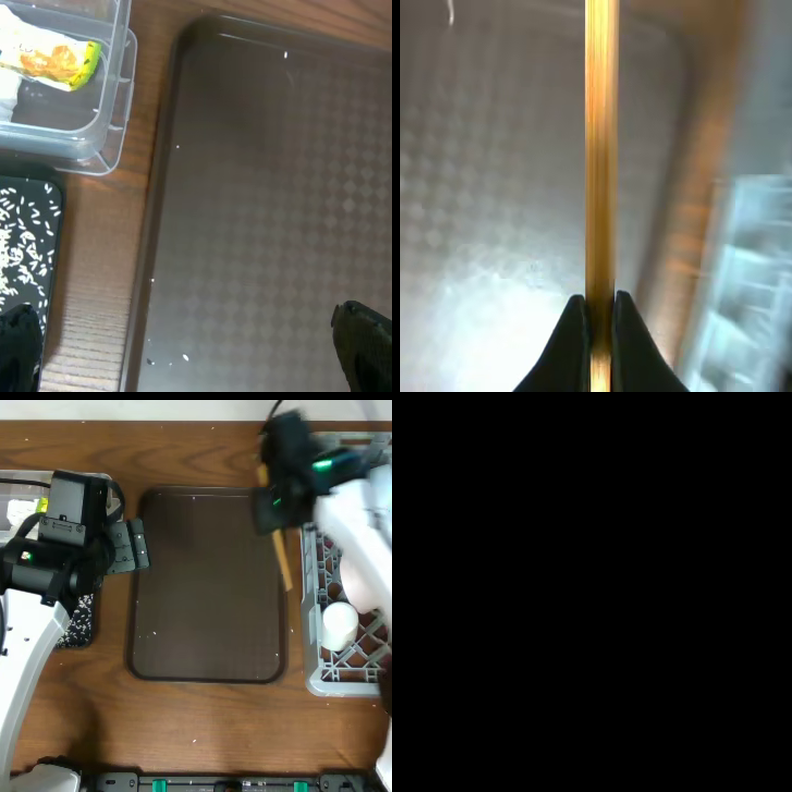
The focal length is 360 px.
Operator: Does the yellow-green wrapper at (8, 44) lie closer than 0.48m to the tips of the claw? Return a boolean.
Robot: true
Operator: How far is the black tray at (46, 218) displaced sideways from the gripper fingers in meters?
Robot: 0.117m left
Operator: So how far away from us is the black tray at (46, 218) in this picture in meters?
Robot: approx. 0.299m
